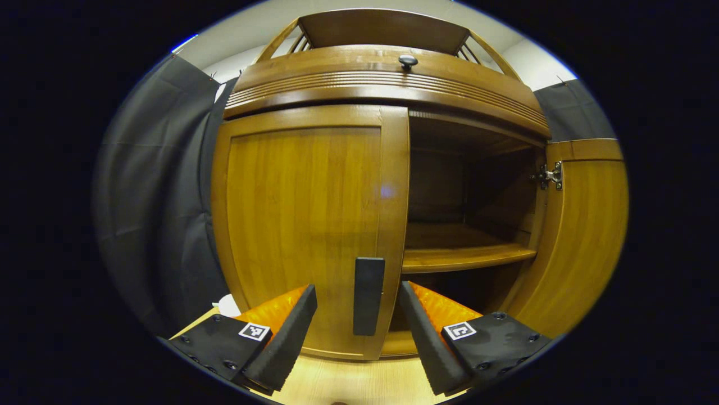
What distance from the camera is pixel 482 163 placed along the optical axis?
41.8cm

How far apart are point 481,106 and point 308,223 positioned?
0.303 m

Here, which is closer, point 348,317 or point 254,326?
point 254,326

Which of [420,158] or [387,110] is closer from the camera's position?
[387,110]

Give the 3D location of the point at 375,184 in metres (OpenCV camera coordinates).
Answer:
(0.020, -0.028, 0.209)

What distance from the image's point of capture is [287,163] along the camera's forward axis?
20.7 cm

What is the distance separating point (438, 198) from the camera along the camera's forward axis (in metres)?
0.521

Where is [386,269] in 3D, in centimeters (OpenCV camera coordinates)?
(3.7, 9.5, 22.0)

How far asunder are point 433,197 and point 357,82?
0.436m

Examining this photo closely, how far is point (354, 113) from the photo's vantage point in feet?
0.640

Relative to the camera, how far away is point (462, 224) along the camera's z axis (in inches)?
19.08

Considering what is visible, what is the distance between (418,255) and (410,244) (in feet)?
0.175

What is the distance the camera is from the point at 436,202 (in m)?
0.522

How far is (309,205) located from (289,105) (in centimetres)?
15.9

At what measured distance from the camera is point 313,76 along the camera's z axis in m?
0.188

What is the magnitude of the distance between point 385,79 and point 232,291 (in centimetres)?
46.3

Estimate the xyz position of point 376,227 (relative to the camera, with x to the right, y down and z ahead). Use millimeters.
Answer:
(21, 30, 214)

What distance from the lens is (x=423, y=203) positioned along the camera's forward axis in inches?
20.68

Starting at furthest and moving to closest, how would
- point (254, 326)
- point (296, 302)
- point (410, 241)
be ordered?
point (410, 241) → point (296, 302) → point (254, 326)

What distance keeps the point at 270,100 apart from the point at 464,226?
558mm

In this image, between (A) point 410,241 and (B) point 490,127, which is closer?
(B) point 490,127

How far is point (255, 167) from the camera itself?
20.8 centimetres

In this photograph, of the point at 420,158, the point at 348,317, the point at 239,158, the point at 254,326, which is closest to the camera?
the point at 254,326
